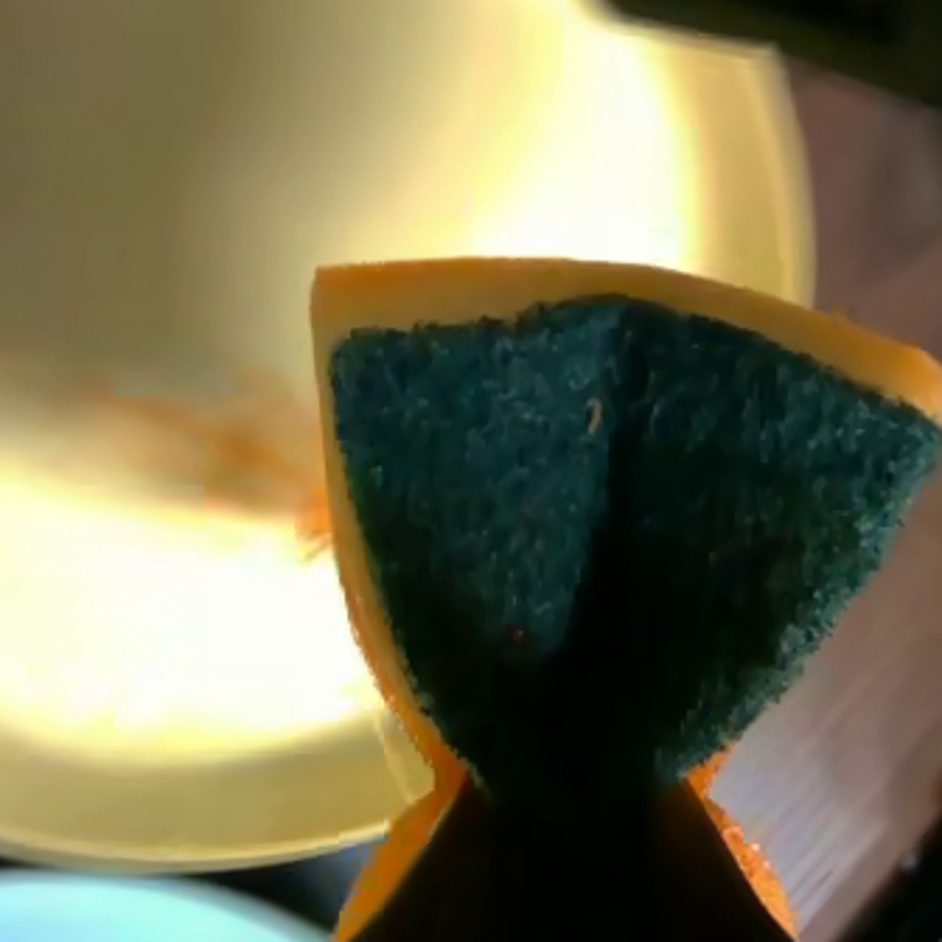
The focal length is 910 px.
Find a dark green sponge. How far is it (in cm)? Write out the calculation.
Position in the image: (629, 478)
Edges: (376, 583), (904, 508)
Apparent size = √((904 − 376)² + (583 − 508)²) = 533 px
Physical size ≈ 4.3 cm
Depth = focal length × physical size / apparent size = 910 × 4.3 / 533 = 7.3 cm
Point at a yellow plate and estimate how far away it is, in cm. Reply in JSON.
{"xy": [32, 155], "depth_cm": 13.8}
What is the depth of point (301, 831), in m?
0.167
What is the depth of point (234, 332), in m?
0.154
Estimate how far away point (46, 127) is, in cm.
13.8
